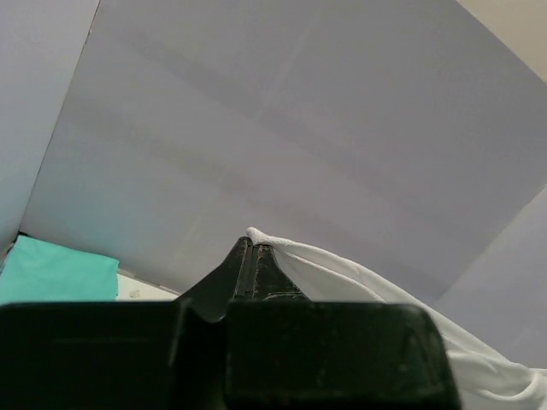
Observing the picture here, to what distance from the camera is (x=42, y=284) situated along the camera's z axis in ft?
2.25

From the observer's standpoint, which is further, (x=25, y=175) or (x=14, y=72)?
(x=25, y=175)

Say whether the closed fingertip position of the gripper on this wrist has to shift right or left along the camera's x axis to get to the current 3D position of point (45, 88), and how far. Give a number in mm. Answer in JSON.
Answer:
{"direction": "left", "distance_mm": 401}

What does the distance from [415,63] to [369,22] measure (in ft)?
0.48

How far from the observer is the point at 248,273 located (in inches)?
3.98

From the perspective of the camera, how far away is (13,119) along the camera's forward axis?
0.55m

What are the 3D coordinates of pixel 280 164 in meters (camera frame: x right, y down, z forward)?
(0.034, -0.109, 0.833)

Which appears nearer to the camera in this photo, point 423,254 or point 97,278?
point 97,278

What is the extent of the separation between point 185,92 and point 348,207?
50.5 cm

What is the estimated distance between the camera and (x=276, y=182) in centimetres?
85.3

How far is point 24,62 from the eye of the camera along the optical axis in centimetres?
50.4

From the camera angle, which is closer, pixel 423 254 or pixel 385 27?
pixel 385 27

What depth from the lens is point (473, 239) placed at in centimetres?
101.1

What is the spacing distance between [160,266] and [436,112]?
32.14 inches

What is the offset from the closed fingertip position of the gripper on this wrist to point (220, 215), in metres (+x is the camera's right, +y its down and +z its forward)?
(-0.114, 0.003, 0.723)

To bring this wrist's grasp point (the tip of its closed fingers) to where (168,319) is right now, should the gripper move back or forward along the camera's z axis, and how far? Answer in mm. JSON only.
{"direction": "back", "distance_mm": 112}

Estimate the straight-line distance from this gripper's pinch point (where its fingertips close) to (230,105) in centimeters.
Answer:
66.4

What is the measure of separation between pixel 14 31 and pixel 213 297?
556 mm

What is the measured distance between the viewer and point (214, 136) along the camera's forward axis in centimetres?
78.4

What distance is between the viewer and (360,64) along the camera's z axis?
753 millimetres

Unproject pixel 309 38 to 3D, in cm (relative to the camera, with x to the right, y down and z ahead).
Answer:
(9.2, -36.5, 71.9)

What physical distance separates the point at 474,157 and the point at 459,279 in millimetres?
409

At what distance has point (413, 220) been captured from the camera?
37.57 inches

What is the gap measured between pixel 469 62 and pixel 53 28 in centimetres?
85.6

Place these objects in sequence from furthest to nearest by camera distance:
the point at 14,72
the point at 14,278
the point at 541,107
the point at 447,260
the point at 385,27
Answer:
the point at 447,260 > the point at 541,107 > the point at 385,27 > the point at 14,278 > the point at 14,72

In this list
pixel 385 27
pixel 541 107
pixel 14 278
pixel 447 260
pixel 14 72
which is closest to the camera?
pixel 14 72

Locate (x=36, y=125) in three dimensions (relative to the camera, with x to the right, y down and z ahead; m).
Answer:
(-0.445, -0.161, 0.640)
